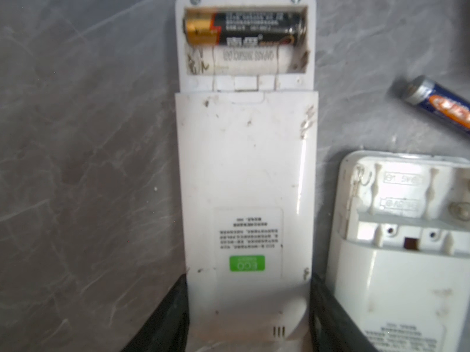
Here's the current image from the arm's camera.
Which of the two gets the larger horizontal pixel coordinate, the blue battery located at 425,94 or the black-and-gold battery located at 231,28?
the blue battery
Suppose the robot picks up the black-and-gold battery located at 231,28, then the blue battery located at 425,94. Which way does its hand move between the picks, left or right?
right
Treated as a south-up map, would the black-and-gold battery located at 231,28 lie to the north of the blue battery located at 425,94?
no
